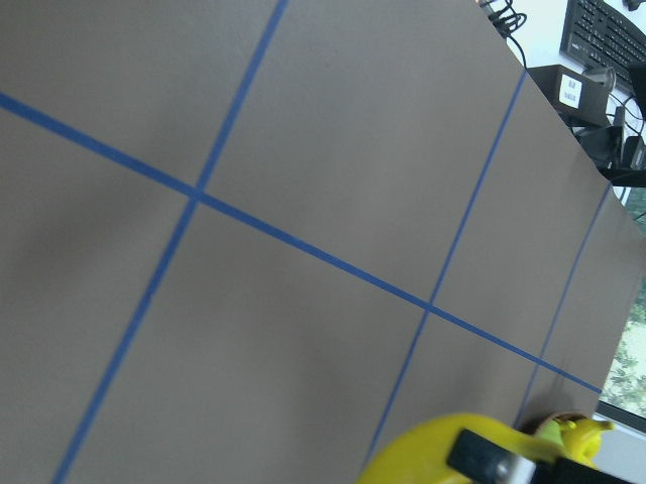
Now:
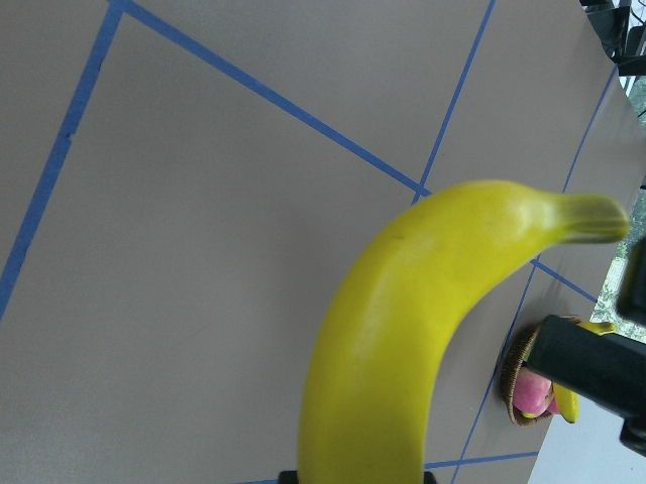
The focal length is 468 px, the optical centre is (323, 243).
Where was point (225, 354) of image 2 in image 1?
[255, 461]
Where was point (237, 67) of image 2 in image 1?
[279, 227]
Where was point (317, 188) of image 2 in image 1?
[339, 314]
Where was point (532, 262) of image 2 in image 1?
[534, 360]
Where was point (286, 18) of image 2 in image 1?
[319, 186]
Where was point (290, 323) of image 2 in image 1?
[311, 431]
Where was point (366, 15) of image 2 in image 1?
[384, 174]
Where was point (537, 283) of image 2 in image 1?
[540, 380]
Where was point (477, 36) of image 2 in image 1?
[480, 176]
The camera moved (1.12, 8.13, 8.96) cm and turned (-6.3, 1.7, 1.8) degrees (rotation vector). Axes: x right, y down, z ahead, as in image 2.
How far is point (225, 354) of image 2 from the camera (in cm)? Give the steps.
In image 1: (255, 461)
Lens distortion: small
With the camera's turn undone = (255, 461) rotated by (6.3, -1.7, -1.8) degrees = (250, 404)
Disparity in y = 404 - 354 = 50 px
Pixels from centre = 404 - 243 = 161 px
Depth = (focal length * move down - pixels from centre * move ahead) / disparity = (468 * 8.13 - 161 * 8.96) / 50 = (3804.84 - 1442.56) / 50 = 2362.28 / 50 = 47.2 cm
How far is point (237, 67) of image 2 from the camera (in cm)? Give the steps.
In image 1: (279, 227)
Lens distortion: small
With the camera's turn undone = (279, 227) rotated by (6.3, -1.7, -1.8) degrees = (263, 177)
Disparity in y = 177 - 67 = 110 px
Pixels from centre = 177 - 243 = -66 px
Depth = (focal length * move down - pixels from centre * move ahead) / disparity = (468 * 8.13 - (-66) * 8.96) / 110 = (3804.84 - (-591.36)) / 110 = 4396.2 / 110 = 40.0 cm
